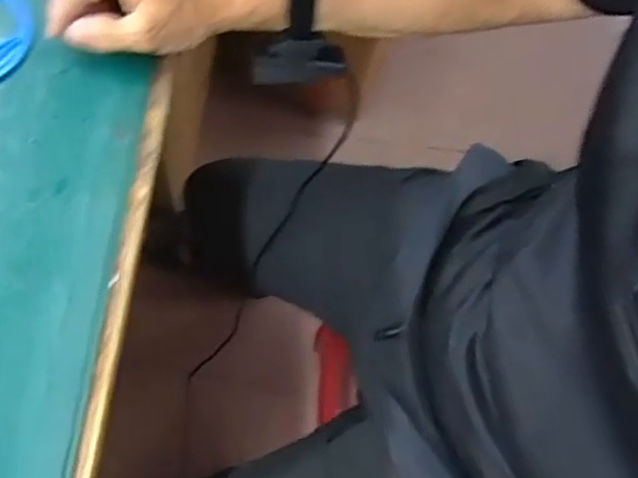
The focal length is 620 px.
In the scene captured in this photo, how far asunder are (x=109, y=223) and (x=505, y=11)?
0.309 metres

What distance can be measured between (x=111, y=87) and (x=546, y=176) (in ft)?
1.300

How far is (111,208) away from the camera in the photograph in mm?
394

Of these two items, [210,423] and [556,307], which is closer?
[556,307]

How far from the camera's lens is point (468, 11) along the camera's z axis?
1.448ft

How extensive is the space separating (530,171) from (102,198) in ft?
1.312

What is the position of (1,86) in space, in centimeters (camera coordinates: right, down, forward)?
(-23.2, -11.0, 41.2)

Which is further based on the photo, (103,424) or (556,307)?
(556,307)

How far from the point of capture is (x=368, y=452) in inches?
22.05

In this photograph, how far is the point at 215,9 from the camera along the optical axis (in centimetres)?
40.5

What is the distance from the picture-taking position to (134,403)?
105.3 centimetres

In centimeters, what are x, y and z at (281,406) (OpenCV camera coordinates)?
(-7.3, 27.7, 112.0)

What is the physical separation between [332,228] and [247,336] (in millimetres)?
515

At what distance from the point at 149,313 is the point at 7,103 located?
0.729m

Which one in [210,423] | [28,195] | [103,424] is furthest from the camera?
[210,423]

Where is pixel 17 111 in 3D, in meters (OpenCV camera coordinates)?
(-0.214, -0.089, 0.406)

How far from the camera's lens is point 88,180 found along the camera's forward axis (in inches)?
15.68

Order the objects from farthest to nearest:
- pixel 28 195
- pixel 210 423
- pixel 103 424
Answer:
pixel 210 423
pixel 28 195
pixel 103 424

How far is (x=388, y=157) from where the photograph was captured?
1.389 metres

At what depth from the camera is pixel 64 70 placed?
42.9 centimetres

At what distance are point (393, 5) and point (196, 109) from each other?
32.51 inches

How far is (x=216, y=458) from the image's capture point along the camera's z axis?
1.076m
